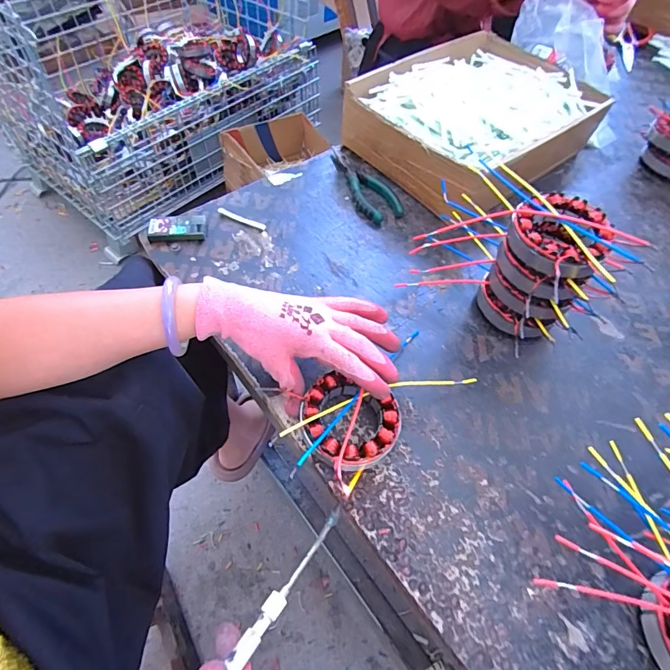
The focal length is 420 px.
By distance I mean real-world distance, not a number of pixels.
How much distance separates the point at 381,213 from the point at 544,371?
0.27 m

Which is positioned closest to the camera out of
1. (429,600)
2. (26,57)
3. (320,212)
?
(429,600)

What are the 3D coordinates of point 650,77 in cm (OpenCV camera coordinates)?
(62.1, -50.8, 83.1)

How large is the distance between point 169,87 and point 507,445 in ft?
3.85

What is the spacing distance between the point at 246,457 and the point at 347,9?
1.10 metres

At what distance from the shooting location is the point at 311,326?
0.36 m

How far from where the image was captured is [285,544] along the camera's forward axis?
84.3cm

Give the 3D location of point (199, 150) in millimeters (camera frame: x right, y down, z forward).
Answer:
(-375, -512, 1136)

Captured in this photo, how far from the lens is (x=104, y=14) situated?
1.40 m

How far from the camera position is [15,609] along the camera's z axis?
1.088 feet

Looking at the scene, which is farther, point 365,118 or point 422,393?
point 365,118

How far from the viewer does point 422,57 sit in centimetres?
61.0

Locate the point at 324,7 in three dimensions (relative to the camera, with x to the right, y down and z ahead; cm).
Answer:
(-4.3, -134.1, 167.1)

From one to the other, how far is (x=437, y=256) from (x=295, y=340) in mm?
252

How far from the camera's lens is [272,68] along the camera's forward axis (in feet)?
3.87

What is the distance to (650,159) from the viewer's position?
26.16 inches

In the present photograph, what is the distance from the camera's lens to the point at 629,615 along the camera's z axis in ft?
1.11

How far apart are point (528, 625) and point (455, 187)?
0.43 metres

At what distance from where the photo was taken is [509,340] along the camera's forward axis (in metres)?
0.47

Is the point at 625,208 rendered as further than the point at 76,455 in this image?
Yes

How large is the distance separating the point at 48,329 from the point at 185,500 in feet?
2.17

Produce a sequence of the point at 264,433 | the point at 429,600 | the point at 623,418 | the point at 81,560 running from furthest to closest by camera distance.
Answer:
the point at 264,433 > the point at 623,418 > the point at 81,560 > the point at 429,600

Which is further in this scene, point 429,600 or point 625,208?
point 625,208
